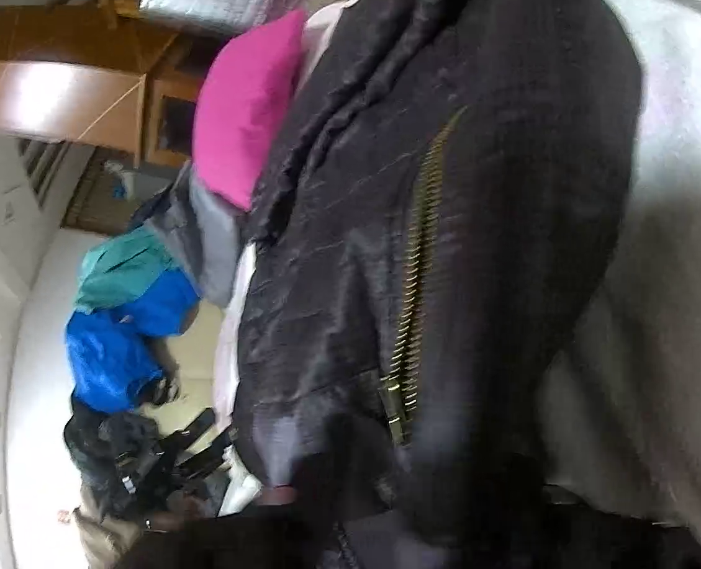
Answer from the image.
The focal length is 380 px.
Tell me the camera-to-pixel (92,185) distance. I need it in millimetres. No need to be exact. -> About 4066 mm
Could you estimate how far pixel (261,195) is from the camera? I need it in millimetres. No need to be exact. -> About 457 mm
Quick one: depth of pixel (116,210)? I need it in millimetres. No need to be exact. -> About 4132 mm
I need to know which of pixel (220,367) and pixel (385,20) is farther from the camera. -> Pixel (220,367)
